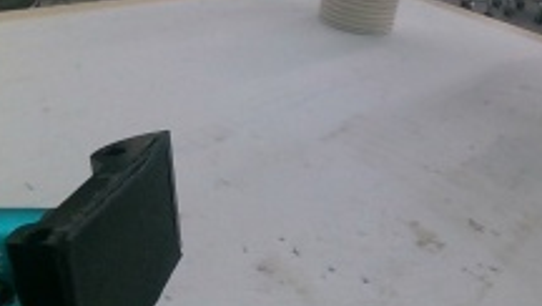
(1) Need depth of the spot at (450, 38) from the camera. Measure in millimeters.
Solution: 518 millimeters
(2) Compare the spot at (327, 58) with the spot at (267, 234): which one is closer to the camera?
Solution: the spot at (267, 234)
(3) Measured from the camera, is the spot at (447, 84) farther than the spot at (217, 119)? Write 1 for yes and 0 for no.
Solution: 1
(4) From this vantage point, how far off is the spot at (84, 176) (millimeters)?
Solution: 253 millimeters
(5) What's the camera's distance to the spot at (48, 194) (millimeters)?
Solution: 239 millimeters
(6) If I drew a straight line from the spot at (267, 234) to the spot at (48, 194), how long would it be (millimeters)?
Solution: 93 millimeters
